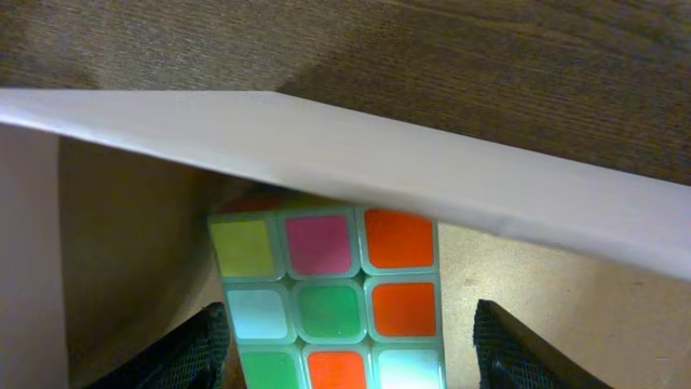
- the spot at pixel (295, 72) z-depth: 13.1 cm
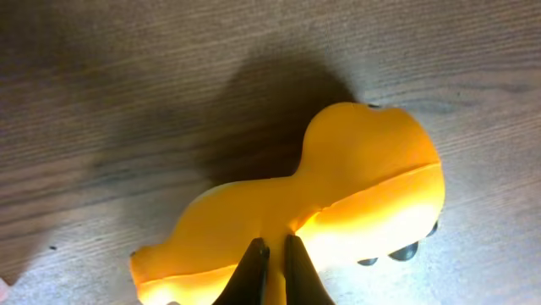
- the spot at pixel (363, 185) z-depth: 10.9 cm
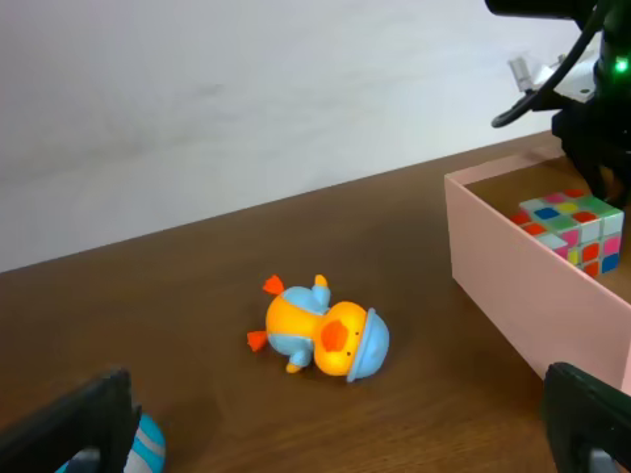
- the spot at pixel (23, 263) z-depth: 62.4 cm
